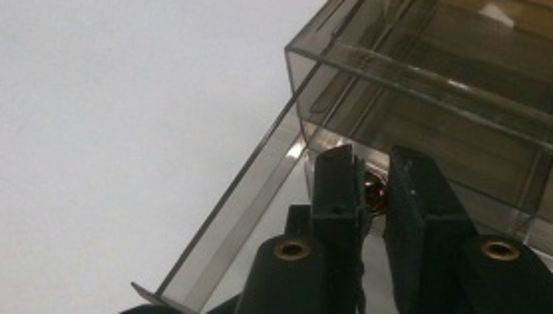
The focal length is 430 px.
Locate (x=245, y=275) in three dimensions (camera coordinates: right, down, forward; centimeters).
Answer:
(-1.4, 5.5, 20.4)

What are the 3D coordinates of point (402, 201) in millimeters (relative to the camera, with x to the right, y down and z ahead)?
(26, 9, 85)

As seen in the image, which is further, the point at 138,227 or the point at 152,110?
the point at 152,110

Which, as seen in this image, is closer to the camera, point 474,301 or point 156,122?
point 474,301

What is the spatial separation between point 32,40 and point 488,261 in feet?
1.103

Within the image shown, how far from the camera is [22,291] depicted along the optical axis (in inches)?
8.54

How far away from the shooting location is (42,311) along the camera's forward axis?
0.689ft

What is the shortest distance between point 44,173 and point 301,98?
0.180 metres

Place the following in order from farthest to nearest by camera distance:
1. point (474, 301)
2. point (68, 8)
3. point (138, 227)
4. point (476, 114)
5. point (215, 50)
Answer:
point (68, 8) → point (215, 50) → point (138, 227) → point (476, 114) → point (474, 301)

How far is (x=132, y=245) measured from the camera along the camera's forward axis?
221 millimetres

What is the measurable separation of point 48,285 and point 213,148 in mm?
102

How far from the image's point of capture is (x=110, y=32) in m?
0.311

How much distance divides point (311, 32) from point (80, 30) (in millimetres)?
239

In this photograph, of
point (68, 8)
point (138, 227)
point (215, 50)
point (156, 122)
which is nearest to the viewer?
point (138, 227)

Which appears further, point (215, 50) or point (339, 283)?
point (215, 50)

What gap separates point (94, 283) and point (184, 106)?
4.25 inches

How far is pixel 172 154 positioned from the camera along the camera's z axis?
24.8 cm

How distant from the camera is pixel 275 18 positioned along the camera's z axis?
0.975ft

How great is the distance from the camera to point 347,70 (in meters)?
0.125

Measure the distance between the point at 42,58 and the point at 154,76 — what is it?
0.270 feet

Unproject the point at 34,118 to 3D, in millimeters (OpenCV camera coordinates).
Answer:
(-144, -23, 277)

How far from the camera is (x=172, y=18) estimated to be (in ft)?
1.024

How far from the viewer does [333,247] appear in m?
0.077
